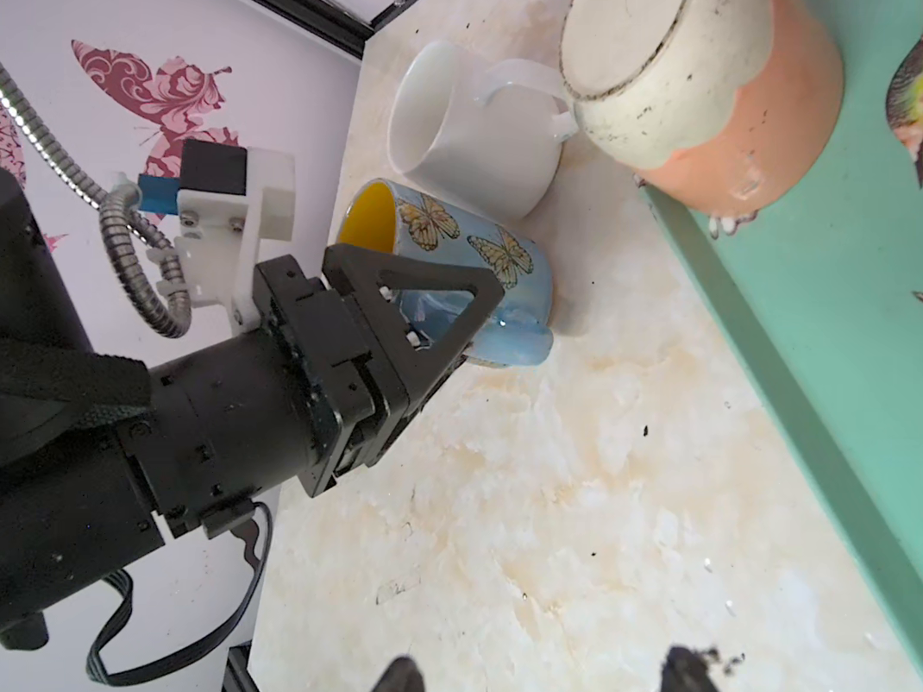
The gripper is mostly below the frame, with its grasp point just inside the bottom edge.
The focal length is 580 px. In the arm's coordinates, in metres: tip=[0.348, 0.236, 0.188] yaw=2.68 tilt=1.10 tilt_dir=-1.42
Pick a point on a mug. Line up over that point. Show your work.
Mug: pixel (477, 127)
Going straight down, the gripper lands at: (880, 627)
Gap right in the image ≈ -0.149 m
Gap up in the image ≈ 0.249 m
Image right, in the arm's axes = (cos(yaw), sin(yaw)) = (cos(2.68), sin(2.68)) = (-0.895, 0.445)
Image up, in the arm's axes = (-sin(yaw), cos(yaw)) = (-0.445, -0.895)
Move = gap right × image right + gap up × image up = -0.149 × (-0.895, 0.445) + 0.249 × (-0.445, -0.895) = (0.023, -0.289) m
New position = tip + move = (0.348, 0.236) + (0.023, -0.289) = (0.371, -0.053) m
Length of the move = √(0.023² + (-0.289)²) = 0.290 m
Lined up before the move (within 0.02 m)? 0.290 ≥ 0.02, so no
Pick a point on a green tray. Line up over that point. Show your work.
Green tray: pixel (863, 368)
Going straight down, the gripper lands at: (880, 627)
Gap right in the image ≈ 0.006 m, ignoring height (the point only appears left of the landing spot because of the viewpoint)
Gap up in the image ≈ 0.086 m
Image right, in the arm's axes = (cos(yaw), sin(yaw)) = (cos(2.68), sin(2.68)) = (-0.895, 0.445)
Image up, in the arm's axes = (-sin(yaw), cos(yaw)) = (-0.445, -0.895)
Move = gap right × image right + gap up × image up = 0.006 × (-0.895, 0.445) + 0.086 × (-0.445, -0.895) = (-0.044, -0.074) m
New position = tip + move = (0.348, 0.236) + (-0.044, -0.074) = (0.304, 0.162) m
Length of the move = √((-0.044)² + (-0.074)²) = 0.086 m
Lined up before the move (within 0.02 m)? 0.086 ≥ 0.02, so no
